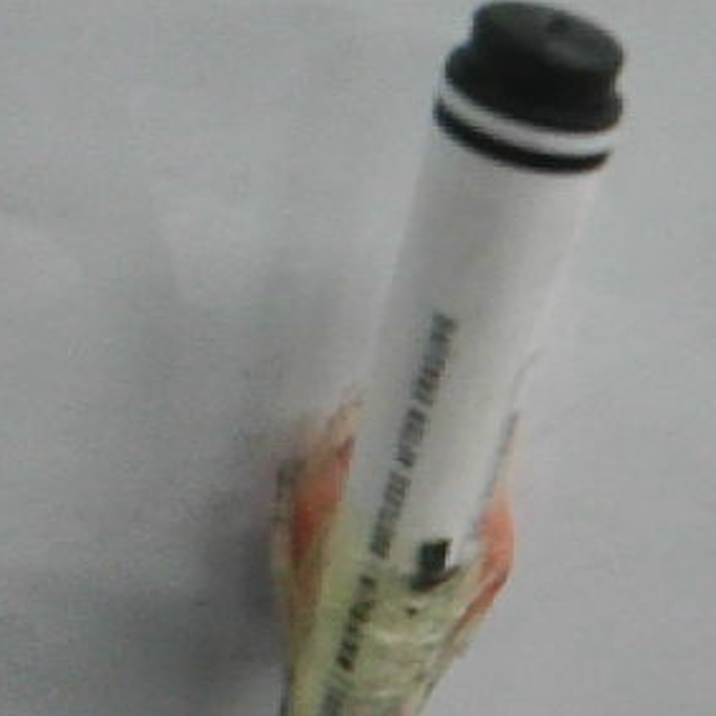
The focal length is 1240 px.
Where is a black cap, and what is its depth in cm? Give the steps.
Location: (535, 64)
Opposite edges: (470, 41), (614, 89)
Size in pixels = sqrt((614 - 470)^2 + (89 - 41)^2) = 152 px
True size ≈ 1.3 cm
Depth = focal length * true size / size in pixels = 1240 * 1.3 / 152 = 10.6 cm
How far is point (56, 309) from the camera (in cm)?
13.8
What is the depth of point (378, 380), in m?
0.126
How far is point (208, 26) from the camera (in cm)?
12.1
